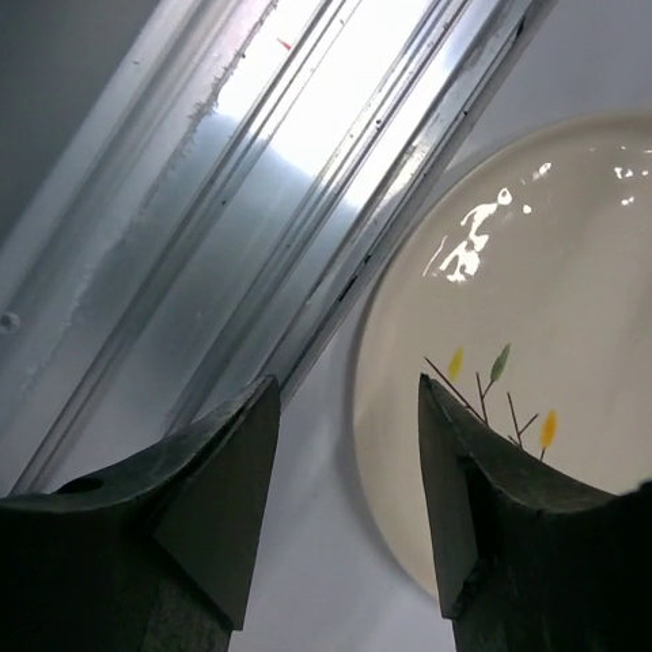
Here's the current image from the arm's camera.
Question: Estimate how much forward motion is left before the fingertips draw level with the plate at column 591, row 288. Measure in m. Number only.
Answer: 0.065

Question: how much to nudge the hand left or right for the plate at column 591, row 288
Measure in m.
Answer: right: 0.093

